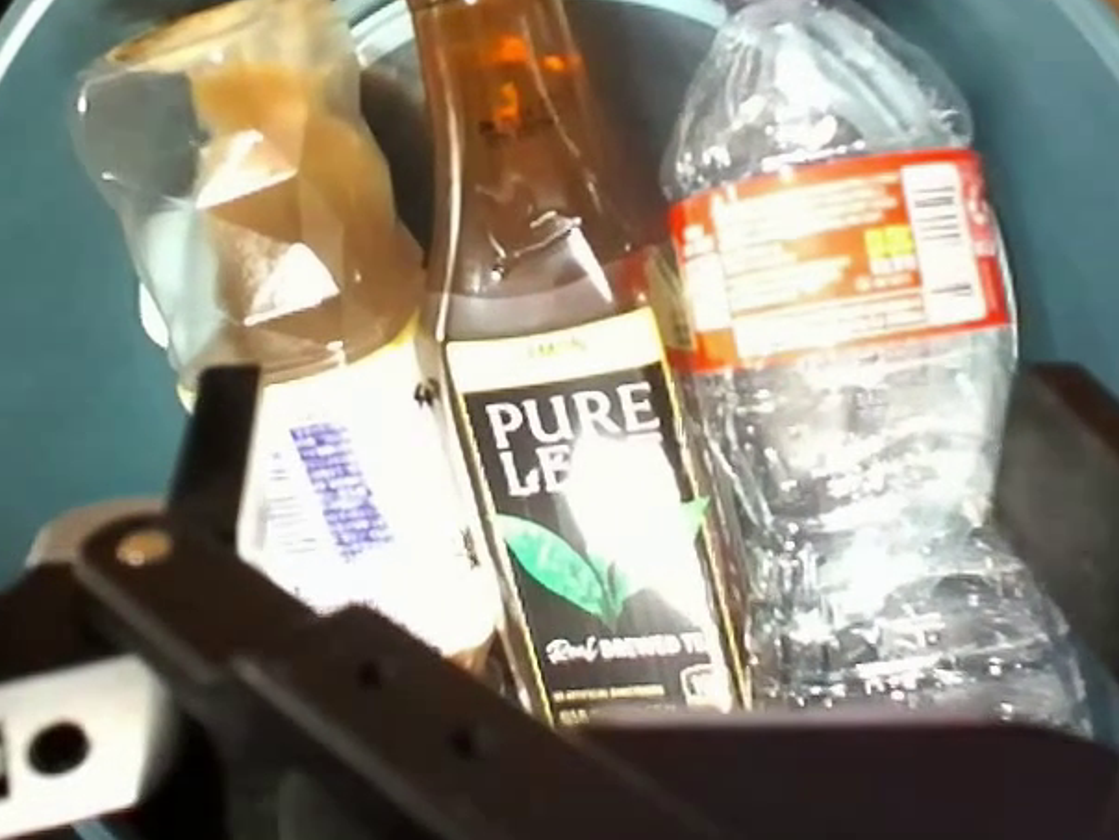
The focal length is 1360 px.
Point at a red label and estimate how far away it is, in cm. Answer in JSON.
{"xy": [838, 253], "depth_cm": 26.3}
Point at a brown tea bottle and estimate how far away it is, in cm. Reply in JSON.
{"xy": [551, 262], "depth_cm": 30.6}
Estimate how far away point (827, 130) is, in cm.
26.8
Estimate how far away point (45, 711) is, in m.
0.111
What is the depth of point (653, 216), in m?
0.313
